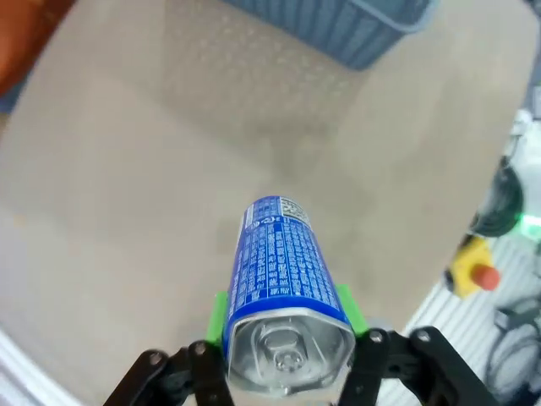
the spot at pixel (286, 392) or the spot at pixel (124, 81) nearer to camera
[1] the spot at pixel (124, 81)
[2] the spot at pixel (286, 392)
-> 2
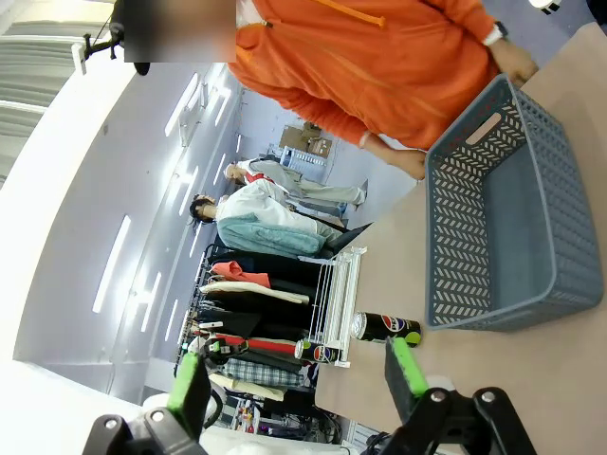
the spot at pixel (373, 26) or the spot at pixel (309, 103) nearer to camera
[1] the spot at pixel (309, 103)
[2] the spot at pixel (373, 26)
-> 2
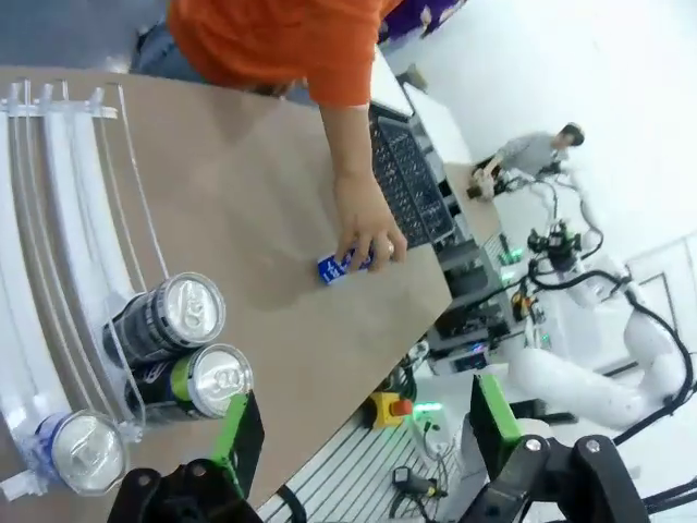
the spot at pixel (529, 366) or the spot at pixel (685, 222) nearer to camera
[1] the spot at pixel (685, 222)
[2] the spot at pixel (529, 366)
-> 2
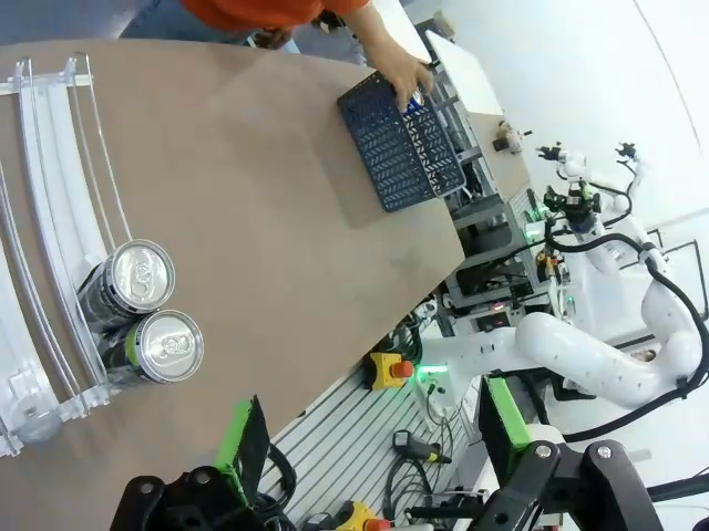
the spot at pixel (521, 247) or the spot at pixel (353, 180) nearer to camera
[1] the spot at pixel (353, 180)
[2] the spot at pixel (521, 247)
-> 1
